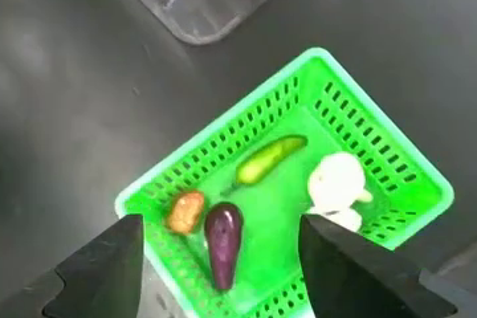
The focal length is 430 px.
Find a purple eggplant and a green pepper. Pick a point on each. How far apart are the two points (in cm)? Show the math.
Purple eggplant: pixel (221, 243), depth ≈ 27.0 cm
Green pepper: pixel (270, 160), depth ≈ 28.2 cm
Offset across the image ≈ 6.1 cm
Depth offset = 28.2 − 27.0 = 1.2 cm
Distance = √(offset across the image² + depth offset²) = √(6.1² + 1.2²) = 6.2 cm
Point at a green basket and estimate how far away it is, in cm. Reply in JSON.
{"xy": [369, 129], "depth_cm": 25.2}
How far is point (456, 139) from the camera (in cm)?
28.2
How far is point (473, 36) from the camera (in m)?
0.29
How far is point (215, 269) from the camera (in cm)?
27.4
